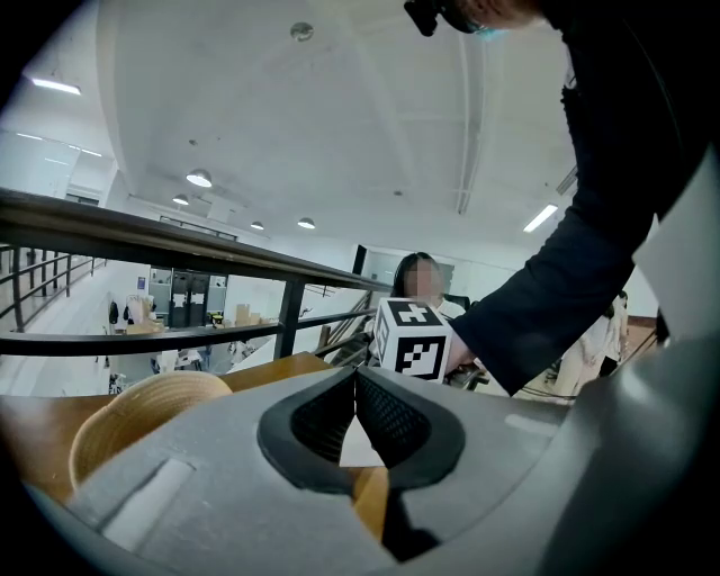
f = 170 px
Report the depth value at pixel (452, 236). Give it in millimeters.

4567 mm

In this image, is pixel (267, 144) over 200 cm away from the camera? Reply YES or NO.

YES

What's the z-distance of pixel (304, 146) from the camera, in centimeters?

306.0 cm

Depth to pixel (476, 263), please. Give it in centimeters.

454.2 cm

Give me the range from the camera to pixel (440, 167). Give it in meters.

2.952 m

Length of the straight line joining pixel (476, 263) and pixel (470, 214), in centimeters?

148.6 cm

